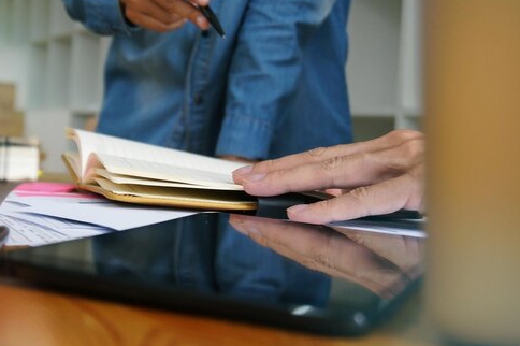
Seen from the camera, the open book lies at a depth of 0.756 m.
